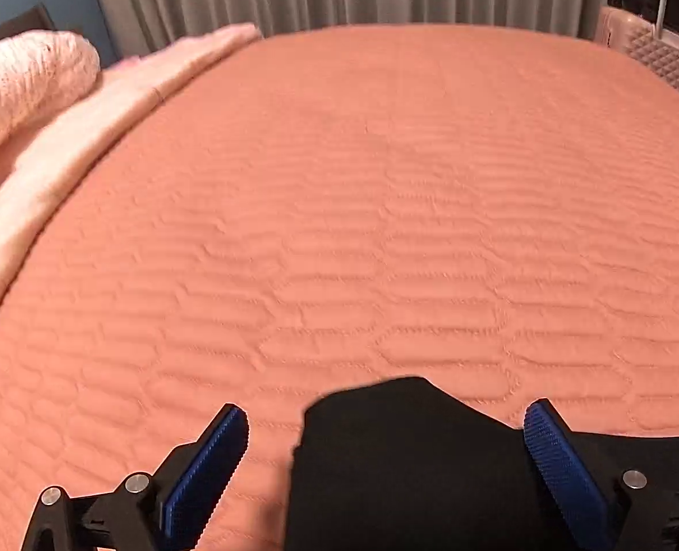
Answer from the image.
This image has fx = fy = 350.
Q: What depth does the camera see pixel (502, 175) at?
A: Around 238mm.
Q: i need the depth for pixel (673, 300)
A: Maybe 146mm.
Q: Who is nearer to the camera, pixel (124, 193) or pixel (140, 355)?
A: That's pixel (140, 355).
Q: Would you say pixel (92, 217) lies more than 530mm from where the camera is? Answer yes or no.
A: no
